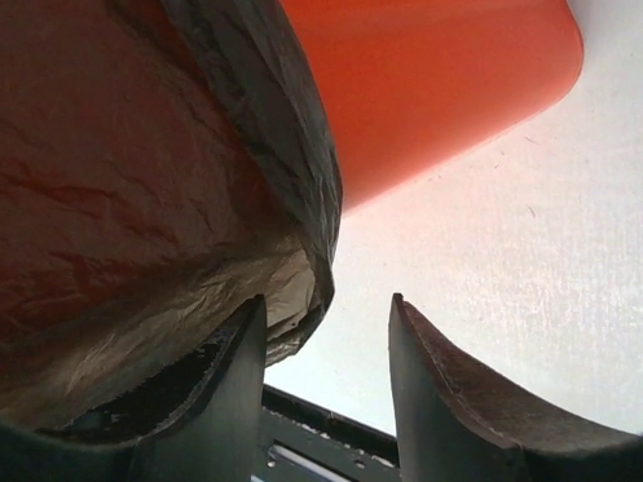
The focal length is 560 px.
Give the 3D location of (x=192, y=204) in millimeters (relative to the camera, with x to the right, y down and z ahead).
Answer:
(-27, -8, 117)

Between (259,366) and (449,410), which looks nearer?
(449,410)

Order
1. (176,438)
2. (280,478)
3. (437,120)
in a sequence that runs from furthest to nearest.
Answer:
(280,478), (437,120), (176,438)

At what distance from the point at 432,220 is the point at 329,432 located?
0.915 feet

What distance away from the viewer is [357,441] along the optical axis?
0.52 metres

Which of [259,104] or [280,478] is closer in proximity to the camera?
[259,104]

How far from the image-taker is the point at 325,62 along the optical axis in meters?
0.16

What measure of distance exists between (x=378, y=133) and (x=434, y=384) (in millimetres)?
100

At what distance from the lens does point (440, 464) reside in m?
0.08

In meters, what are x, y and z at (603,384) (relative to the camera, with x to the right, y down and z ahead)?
(0.167, 0.085, 0.324)

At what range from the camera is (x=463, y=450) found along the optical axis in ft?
0.22

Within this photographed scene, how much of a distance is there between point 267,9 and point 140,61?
0.090 ft

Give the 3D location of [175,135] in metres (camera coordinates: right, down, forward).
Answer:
(-0.030, -0.022, 0.116)

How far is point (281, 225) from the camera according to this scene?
0.13 meters

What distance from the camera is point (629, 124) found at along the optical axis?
0.27 m

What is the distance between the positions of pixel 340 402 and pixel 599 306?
0.28 metres

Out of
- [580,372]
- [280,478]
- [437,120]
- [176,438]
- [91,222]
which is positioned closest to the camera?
[176,438]

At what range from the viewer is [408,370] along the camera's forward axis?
0.11 metres

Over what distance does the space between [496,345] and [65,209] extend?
321 mm

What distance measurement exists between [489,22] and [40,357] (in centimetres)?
19.7

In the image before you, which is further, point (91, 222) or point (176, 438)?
point (91, 222)

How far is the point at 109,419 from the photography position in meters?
0.07

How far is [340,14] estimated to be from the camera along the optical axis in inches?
6.32
